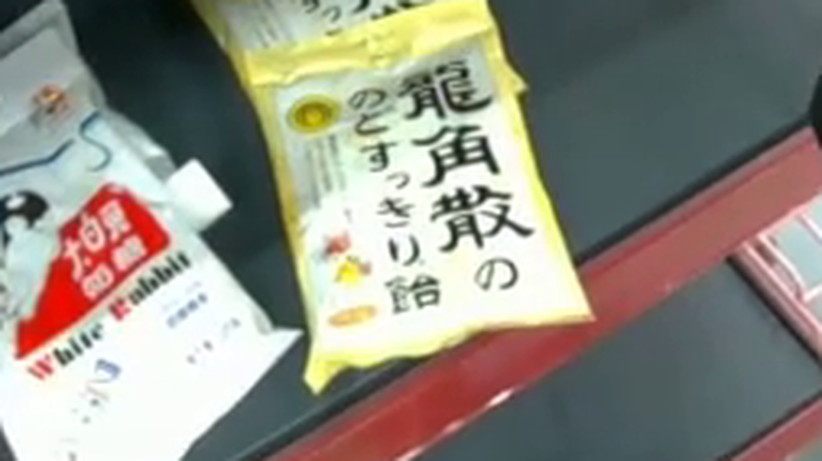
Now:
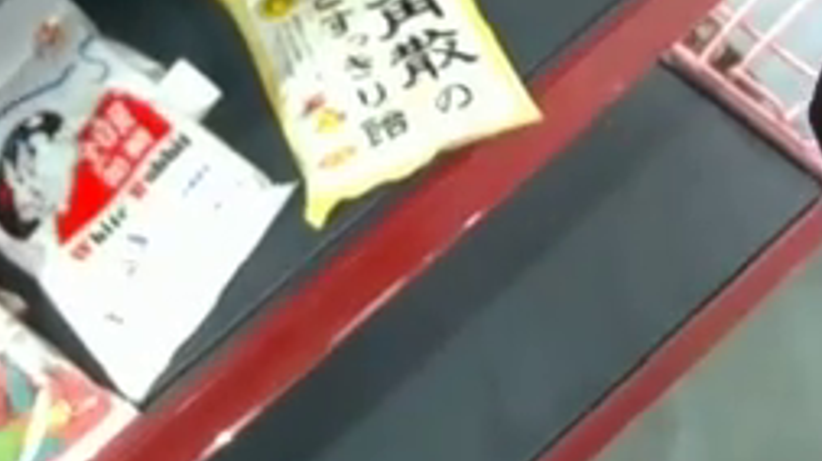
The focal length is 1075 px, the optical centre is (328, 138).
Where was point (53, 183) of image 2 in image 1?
[23, 280]
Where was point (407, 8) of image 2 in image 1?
[459, 154]
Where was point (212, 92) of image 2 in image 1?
[221, 202]
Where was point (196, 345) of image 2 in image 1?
out of view
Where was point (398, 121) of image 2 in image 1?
[429, 289]
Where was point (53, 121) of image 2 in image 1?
[36, 205]
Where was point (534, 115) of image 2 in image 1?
[583, 311]
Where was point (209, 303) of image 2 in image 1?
[175, 456]
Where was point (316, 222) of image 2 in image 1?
[315, 385]
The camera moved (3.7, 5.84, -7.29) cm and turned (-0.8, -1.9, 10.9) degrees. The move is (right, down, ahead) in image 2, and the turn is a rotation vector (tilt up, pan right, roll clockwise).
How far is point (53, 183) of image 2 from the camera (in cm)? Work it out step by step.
Same point in image 1: (23, 280)
Lens distortion: small
With the camera's turn undone = (23, 280) rotated by (0.8, 1.9, -10.9) degrees = (92, 315)
Shift in y = 315 - 183 = 132 px
Pixels from centre = 315 - 138 = 177 px
Depth = (focal length * move down - pixels from centre * move ahead) / shift = (1075 * 5.84 - 177 * (-7.29)) / 132 = (6278 - (-1290.33)) / 132 = 7568.33 / 132 = 57.3 cm
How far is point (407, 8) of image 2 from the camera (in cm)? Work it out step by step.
Same point in image 1: (459, 154)
Lens distortion: small
With the camera's turn undone = (459, 154) rotated by (0.8, 1.9, -10.9) degrees = (494, 111)
Shift in y = 111 - 8 = 103 px
Pixels from centre = 111 - 138 = -27 px
Depth = (focal length * move down - pixels from centre * move ahead) / shift = (1075 * 5.84 - (-27) * (-7.29)) / 103 = (6278 - 196.83) / 103 = 6081.17 / 103 = 59.0 cm
